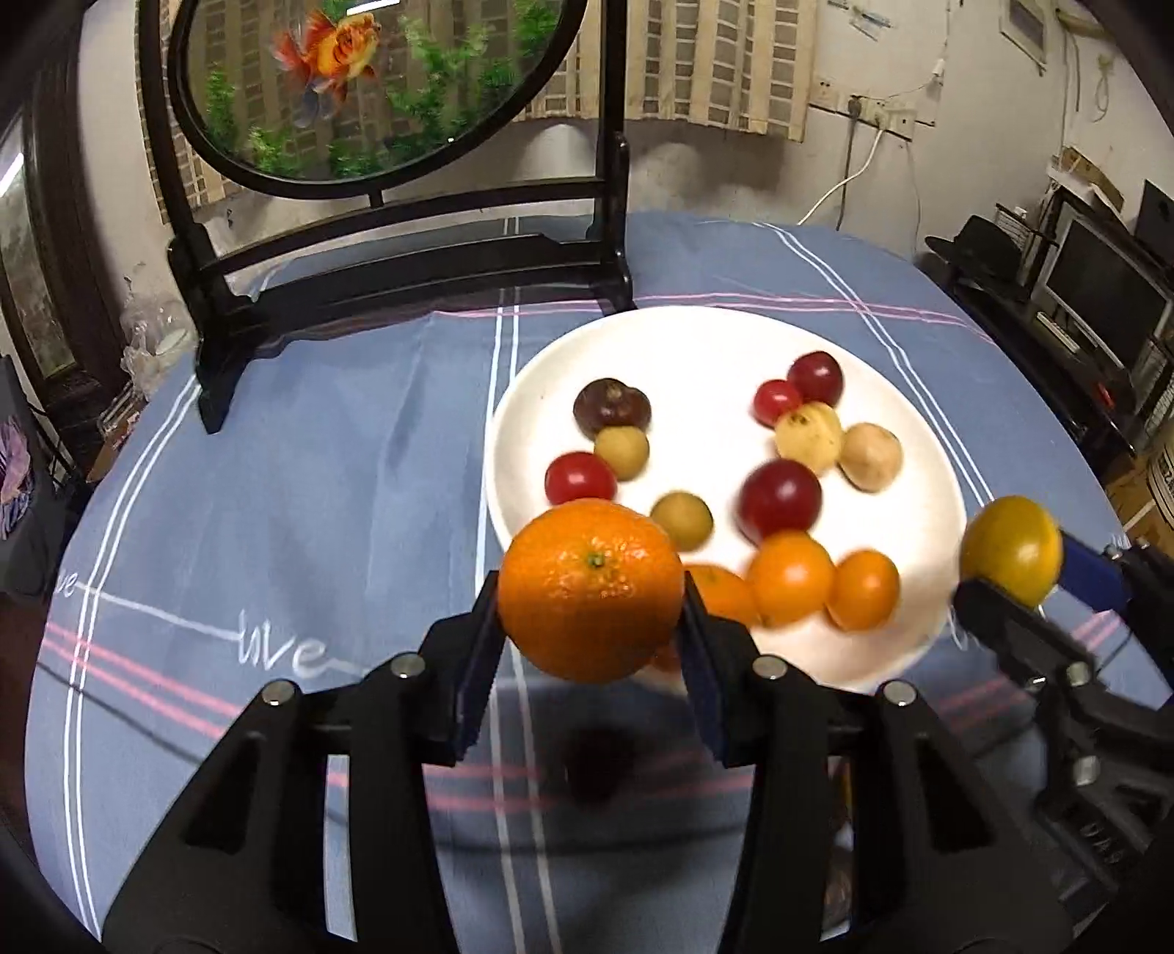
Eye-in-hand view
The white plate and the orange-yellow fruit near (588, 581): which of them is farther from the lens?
the white plate

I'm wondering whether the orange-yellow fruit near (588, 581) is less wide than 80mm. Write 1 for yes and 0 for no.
1

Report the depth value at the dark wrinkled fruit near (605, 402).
approximately 233mm

